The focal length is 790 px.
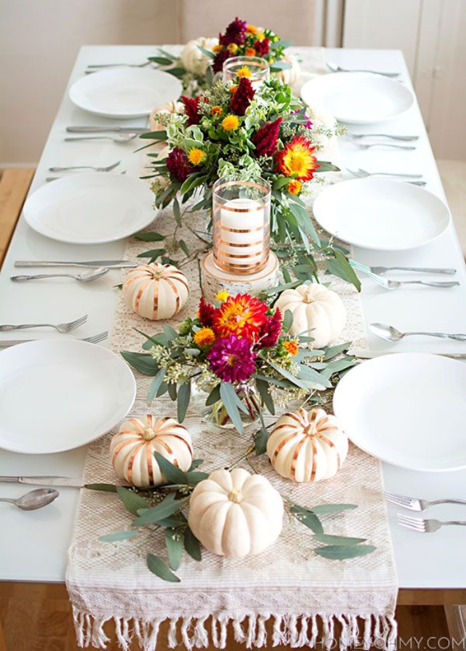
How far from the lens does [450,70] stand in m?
3.01

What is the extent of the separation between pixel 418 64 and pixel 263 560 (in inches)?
101

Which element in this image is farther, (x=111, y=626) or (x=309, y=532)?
(x=111, y=626)

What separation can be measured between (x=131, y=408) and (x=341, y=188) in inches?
29.3

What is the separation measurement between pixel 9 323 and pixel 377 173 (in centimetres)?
86

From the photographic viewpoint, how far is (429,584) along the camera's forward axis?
2.91ft

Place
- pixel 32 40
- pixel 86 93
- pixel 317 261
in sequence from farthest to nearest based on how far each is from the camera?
pixel 32 40, pixel 86 93, pixel 317 261

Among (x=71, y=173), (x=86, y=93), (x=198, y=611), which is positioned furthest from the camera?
(x=86, y=93)

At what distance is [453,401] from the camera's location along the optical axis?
1.12m

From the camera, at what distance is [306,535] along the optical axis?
939 millimetres

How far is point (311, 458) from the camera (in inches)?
38.7

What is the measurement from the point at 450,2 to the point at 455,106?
15.4 inches

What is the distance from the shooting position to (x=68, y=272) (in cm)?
144

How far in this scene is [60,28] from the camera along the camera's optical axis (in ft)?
10.2

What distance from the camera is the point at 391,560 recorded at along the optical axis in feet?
2.98

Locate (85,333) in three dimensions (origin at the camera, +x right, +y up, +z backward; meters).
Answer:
(-0.24, -0.01, -1.29)

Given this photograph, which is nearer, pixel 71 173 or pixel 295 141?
pixel 295 141

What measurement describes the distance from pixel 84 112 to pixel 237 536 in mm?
1454

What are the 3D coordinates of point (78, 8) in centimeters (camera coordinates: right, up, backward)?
(-60, 123, -307)

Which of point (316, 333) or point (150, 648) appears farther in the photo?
point (316, 333)

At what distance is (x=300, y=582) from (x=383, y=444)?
0.82ft

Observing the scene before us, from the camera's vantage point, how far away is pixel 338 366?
1.14 m

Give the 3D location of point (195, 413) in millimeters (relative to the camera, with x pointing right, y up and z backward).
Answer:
(-53, -125, -1121)
